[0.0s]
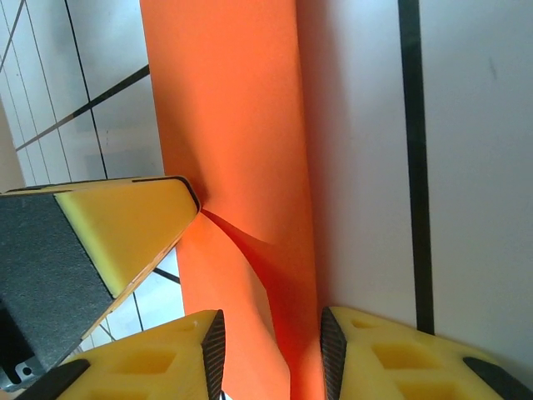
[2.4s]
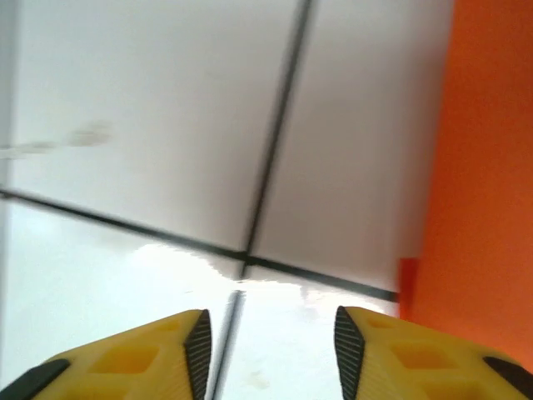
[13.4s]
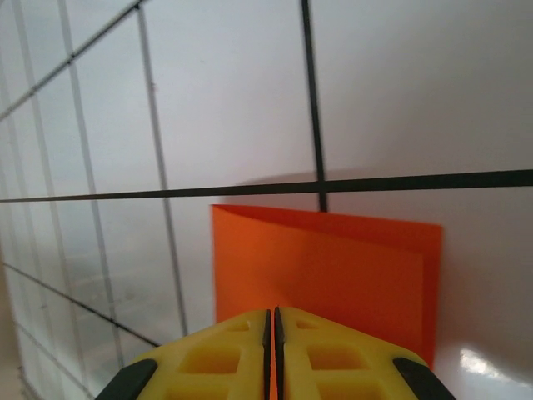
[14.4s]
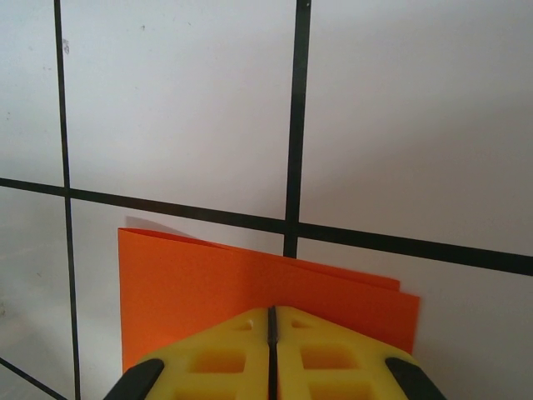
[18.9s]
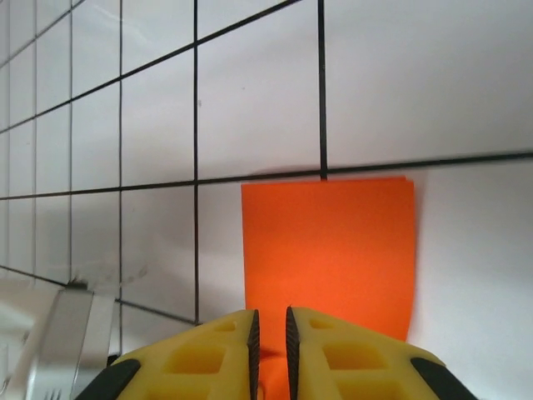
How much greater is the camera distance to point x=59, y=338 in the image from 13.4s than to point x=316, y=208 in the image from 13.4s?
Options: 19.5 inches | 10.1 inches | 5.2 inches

10.1 inches

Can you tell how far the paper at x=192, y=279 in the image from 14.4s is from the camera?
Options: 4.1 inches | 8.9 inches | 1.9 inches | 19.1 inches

4.1 inches

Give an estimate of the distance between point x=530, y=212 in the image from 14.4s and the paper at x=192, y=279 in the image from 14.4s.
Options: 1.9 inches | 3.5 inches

3.5 inches

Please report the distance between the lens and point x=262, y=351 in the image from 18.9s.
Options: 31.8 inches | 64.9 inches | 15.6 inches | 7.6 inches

7.6 inches

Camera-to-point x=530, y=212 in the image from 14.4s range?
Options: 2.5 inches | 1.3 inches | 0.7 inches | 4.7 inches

2.5 inches

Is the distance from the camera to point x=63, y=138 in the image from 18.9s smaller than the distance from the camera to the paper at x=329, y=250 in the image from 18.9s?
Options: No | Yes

No

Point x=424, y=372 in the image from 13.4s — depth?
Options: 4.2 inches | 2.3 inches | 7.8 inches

2.3 inches

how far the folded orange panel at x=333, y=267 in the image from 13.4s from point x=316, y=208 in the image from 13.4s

0.9 inches

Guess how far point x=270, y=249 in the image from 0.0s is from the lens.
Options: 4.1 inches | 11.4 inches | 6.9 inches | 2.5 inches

4.1 inches

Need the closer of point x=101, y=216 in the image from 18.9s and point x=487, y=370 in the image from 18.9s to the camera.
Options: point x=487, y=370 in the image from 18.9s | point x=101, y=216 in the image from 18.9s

point x=487, y=370 in the image from 18.9s

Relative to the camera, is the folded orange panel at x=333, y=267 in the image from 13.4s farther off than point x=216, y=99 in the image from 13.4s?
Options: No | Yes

No

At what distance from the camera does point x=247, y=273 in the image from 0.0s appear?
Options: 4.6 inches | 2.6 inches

4.6 inches

